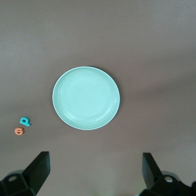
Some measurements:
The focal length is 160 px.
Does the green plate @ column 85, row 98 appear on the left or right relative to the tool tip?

Left for the green plate @ column 85, row 98.

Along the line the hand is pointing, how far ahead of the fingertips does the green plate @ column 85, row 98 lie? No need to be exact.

That'd be 33 cm.

